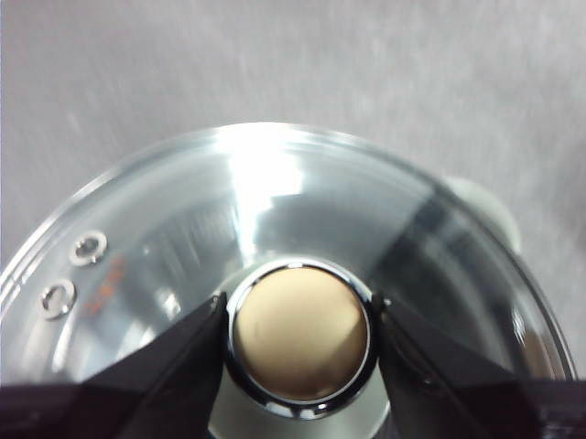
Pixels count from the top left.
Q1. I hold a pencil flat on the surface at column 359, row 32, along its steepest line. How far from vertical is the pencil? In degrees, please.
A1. 90

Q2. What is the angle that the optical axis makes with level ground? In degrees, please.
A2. 61

